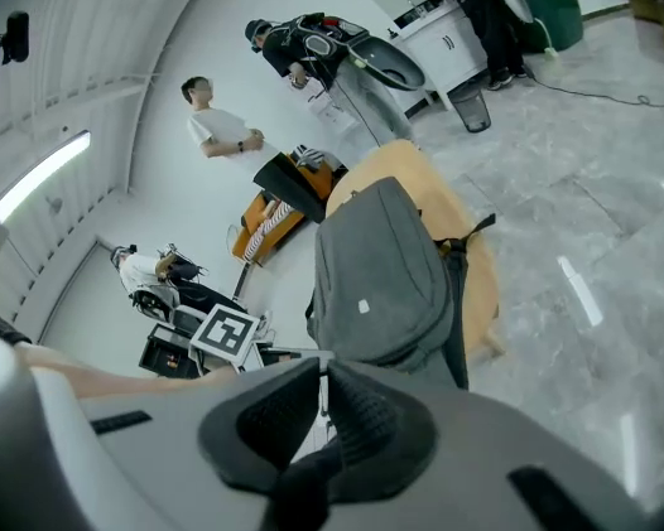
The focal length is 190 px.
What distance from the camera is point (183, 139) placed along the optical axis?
68.57 inches

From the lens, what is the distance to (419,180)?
529 mm

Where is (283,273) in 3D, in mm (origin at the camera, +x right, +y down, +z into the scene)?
(-568, 88, 2187)

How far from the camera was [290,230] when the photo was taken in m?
2.584

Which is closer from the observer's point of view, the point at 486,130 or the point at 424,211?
the point at 424,211

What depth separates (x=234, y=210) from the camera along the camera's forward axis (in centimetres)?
262.1

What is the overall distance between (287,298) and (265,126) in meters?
1.879

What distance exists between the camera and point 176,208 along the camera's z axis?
8.206 feet

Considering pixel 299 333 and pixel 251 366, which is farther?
pixel 299 333

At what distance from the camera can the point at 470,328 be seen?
0.945ft

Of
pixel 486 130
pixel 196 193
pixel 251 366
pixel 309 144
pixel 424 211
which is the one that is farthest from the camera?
pixel 196 193

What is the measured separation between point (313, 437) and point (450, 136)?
2182 millimetres

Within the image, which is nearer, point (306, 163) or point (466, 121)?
point (466, 121)

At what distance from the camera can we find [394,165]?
66.8cm

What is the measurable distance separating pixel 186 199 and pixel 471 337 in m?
3.450

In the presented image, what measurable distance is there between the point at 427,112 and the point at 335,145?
3.374 feet

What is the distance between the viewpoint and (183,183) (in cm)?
220.8

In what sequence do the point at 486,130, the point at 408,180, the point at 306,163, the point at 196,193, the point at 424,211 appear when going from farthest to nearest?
the point at 196,193, the point at 306,163, the point at 486,130, the point at 408,180, the point at 424,211

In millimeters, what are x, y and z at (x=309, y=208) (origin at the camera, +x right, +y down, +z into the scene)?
(-177, -458, 1498)

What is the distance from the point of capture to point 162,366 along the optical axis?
1.543 metres

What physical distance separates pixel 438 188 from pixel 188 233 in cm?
366.4

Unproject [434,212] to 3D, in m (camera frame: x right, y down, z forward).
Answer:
(0.257, -0.134, 0.438)

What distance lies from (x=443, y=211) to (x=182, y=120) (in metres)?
2.811
